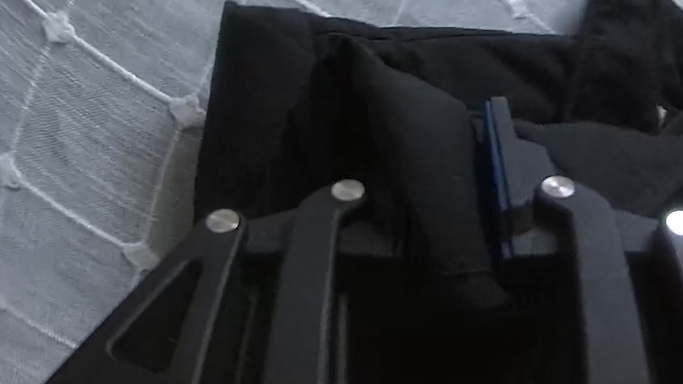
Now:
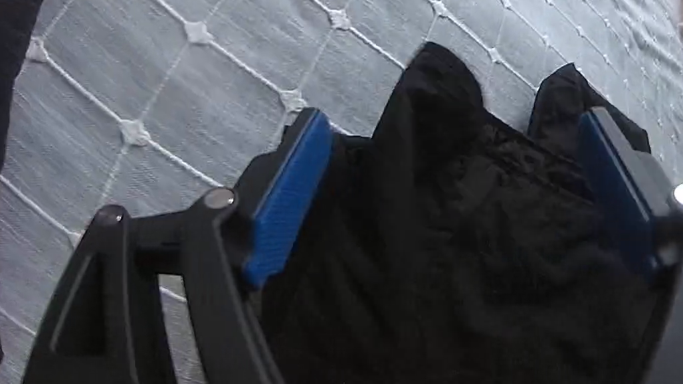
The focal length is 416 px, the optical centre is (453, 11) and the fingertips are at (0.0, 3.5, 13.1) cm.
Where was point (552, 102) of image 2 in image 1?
out of view
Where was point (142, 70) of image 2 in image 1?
out of view
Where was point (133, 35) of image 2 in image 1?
out of view
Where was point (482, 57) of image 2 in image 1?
out of view
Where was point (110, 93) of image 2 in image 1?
out of view
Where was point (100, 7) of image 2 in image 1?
out of view
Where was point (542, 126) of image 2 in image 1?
[598, 19]
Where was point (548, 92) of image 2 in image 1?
out of view
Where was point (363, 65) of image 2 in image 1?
out of view
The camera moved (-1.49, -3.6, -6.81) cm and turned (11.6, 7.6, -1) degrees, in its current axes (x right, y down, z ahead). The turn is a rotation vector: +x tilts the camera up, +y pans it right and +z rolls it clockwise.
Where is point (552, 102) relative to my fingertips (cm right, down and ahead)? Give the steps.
In image 1: out of view, so can't triangulate
Depth ≈ 35.2 cm
Right of the camera ≈ 8.6 cm
Down from the camera ≈ 8.0 cm
From the fingertips = (right, down, depth) − fingertips = (8.6, 8.0, 35.2) − (0.0, 3.5, 13.1) = (8.6, 4.5, 22.1) cm
Between the fingers? no
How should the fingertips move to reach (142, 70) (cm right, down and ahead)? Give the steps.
In image 1: out of view, so can't triangulate
Depth ≈ 16.4 cm
Right of the camera ≈ -15.6 cm
Down from the camera ≈ 3.0 cm
From the fingertips = (right, down, depth) − fingertips = (-15.6, 3.0, 16.4) − (0.0, 3.5, 13.1) = (-15.6, -0.5, 3.3) cm
Between the fingers? no
